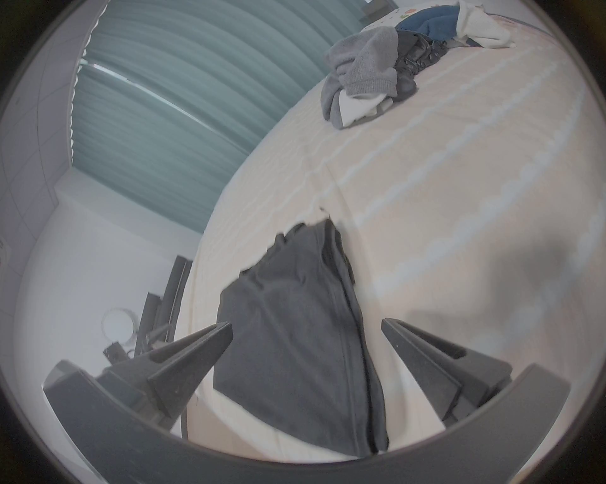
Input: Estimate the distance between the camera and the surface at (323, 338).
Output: 14 centimetres
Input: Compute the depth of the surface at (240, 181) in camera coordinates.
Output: 86 centimetres
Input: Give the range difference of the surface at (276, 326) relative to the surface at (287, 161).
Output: -24 centimetres
